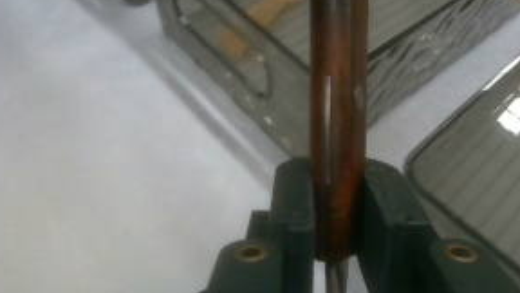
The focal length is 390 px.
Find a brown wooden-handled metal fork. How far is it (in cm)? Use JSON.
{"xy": [336, 82], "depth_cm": 8.7}
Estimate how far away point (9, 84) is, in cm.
23.3
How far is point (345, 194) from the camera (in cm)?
9.0
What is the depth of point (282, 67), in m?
0.172
